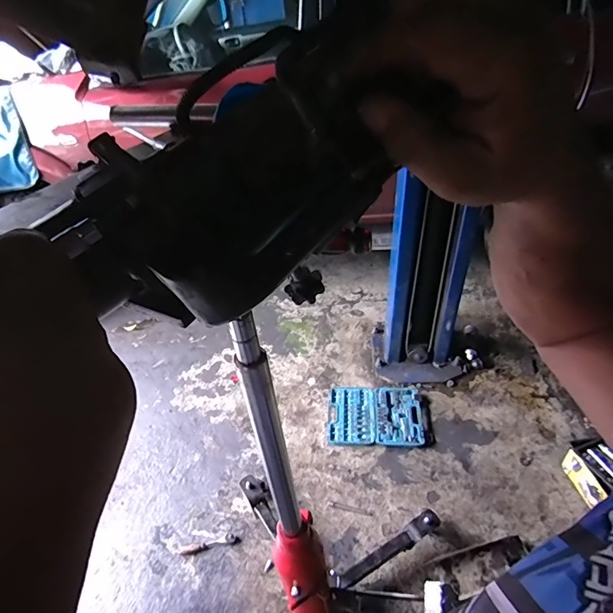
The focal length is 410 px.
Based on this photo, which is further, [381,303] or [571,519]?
[381,303]

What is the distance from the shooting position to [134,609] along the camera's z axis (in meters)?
1.29

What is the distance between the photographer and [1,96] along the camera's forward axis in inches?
71.38

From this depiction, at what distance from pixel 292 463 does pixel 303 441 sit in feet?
0.33

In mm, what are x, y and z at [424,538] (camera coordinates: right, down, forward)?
(386, 761, 1358)

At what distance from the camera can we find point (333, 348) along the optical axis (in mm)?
2071

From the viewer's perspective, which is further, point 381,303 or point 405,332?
point 381,303

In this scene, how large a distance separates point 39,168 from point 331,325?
1.57 meters

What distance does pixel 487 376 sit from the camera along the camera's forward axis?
1831mm

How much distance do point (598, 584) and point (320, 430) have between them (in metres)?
1.54

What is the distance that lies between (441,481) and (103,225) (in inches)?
62.70

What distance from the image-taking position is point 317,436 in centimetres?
168.8

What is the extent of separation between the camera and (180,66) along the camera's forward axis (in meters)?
2.12

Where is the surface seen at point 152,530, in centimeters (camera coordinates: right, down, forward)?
(-54.8, 79.4, 147.3)

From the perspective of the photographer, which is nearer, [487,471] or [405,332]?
[487,471]

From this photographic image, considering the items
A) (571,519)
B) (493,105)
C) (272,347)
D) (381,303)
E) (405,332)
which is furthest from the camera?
(381,303)

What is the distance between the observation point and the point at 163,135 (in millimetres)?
484

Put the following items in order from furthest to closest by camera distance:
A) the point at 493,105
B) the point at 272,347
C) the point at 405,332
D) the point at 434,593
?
the point at 272,347, the point at 405,332, the point at 434,593, the point at 493,105

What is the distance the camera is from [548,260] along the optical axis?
0.29 meters

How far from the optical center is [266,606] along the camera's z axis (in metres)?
1.27

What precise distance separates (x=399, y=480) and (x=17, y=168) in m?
2.11

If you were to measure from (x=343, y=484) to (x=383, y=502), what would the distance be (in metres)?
0.15

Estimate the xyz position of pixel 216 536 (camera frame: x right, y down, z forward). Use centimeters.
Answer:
(-31.3, 79.8, 143.9)
